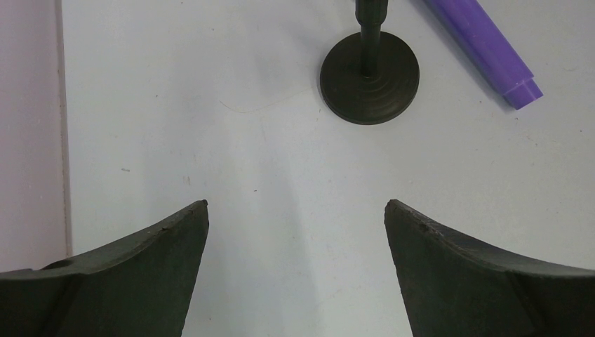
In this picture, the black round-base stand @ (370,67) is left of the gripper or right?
right
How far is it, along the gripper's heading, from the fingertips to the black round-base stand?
19.7 centimeters
